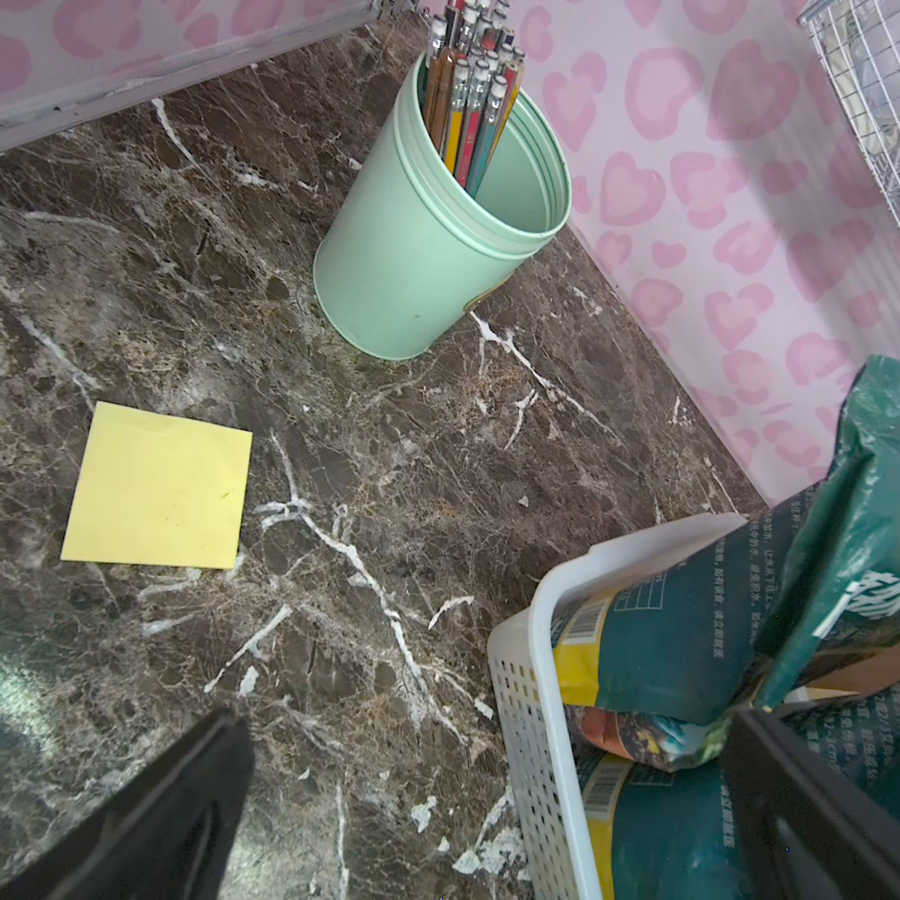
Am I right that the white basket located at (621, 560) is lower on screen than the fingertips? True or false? False.
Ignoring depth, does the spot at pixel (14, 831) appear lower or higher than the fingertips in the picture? Lower.
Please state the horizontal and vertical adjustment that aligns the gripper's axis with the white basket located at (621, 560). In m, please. Right: 0.085 m, then down: 0.114 m.
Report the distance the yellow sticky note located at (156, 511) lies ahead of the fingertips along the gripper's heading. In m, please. 0.166 m.
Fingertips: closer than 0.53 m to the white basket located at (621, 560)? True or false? True.
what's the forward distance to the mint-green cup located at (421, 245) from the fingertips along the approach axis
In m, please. 0.235 m.
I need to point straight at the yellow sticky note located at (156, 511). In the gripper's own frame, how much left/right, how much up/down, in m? Left: 0.178 m, then down: 0.062 m.
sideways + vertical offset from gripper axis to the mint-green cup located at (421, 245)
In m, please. Left: 0.036 m, then up: 0.056 m.
